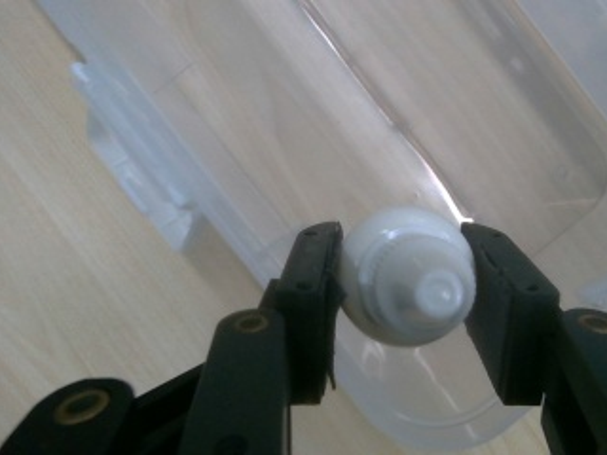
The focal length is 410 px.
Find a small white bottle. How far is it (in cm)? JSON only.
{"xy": [406, 256], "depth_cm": 8.2}
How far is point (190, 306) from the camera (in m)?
0.240
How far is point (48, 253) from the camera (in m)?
0.237
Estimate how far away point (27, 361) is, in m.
0.238
